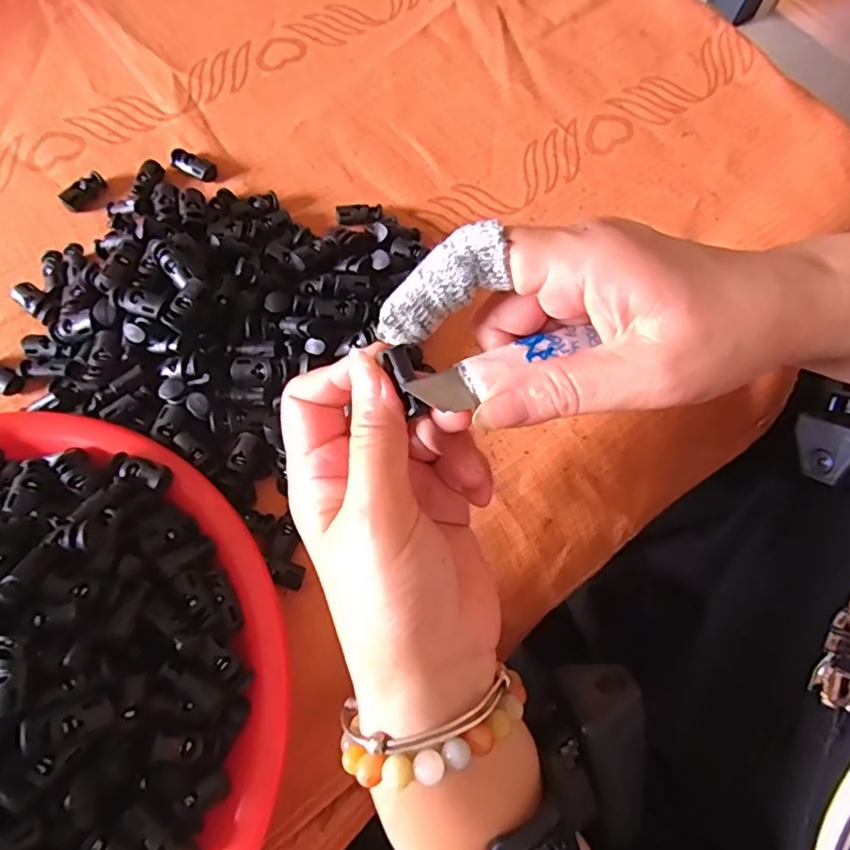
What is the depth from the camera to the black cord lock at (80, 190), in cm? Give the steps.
Edge pixels: (65, 207), (104, 178)
True span across the line of sight ≈ 2.9 cm
Span in pixels = sqrt((104 - 65)^2 + (207 - 178)^2) = 49 px
Focal length ≈ 570 px
Depth = focal length * true span / span in pixels = 570 * 2.9 / 49 = 33.7 cm
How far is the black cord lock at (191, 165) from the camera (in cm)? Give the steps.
Edge pixels: (170, 156), (217, 176)
True span across the line of sight ≈ 3.2 cm
Span in pixels = sqrt((217 - 170)^2 + (176 - 156)^2) = 51 px
Depth = focal length * true span / span in pixels = 570 * 3.2 / 51 = 35.8 cm
